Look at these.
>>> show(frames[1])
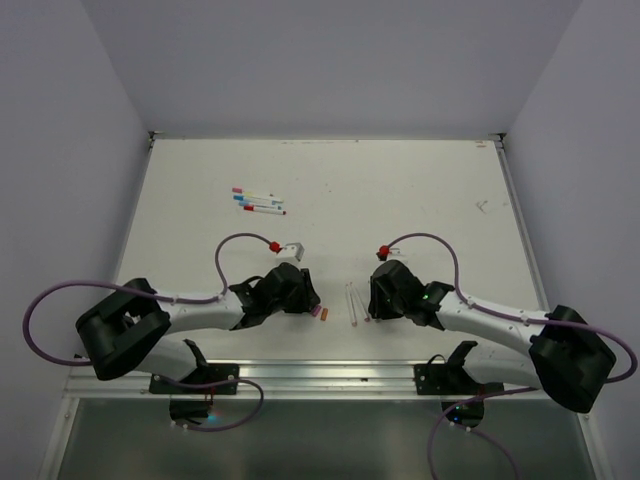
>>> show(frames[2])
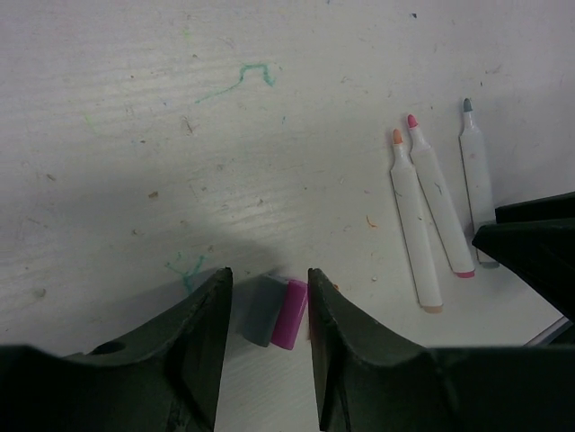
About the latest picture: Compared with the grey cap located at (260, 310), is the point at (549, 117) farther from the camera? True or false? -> True.
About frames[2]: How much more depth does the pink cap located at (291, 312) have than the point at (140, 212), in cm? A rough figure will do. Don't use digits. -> Three centimetres.
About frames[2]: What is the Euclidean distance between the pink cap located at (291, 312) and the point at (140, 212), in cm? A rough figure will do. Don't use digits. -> Eight centimetres.
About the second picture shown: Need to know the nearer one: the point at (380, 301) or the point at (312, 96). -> The point at (312, 96).
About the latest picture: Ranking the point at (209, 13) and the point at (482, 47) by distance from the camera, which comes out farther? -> The point at (482, 47).
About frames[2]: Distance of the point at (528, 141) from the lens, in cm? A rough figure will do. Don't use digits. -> Twenty-five centimetres.
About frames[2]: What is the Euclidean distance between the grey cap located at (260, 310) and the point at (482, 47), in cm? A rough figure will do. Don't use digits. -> Twenty centimetres.
